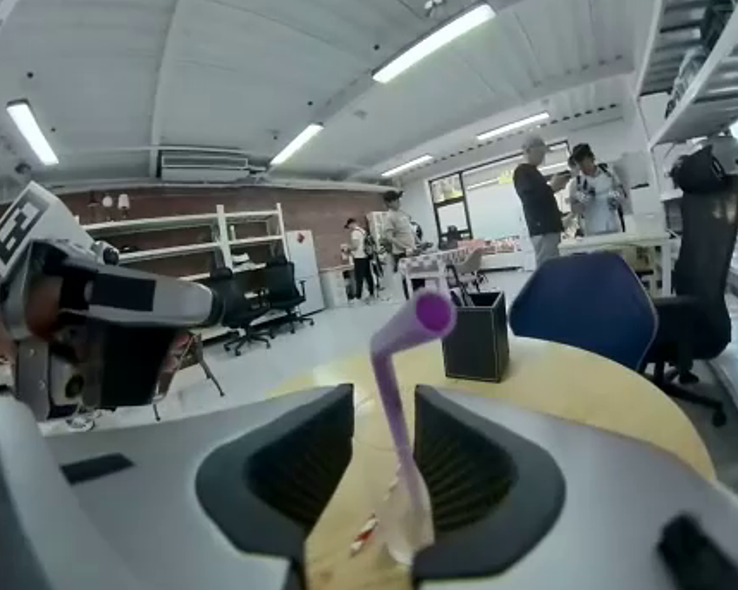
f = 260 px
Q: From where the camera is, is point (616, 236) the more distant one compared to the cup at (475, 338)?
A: Yes
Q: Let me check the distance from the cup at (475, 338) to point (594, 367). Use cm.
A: 20.4
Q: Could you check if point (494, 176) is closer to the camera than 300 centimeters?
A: No
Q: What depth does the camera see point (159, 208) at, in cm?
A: 355.8
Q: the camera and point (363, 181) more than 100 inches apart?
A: Yes
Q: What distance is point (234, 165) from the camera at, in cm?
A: 360.4
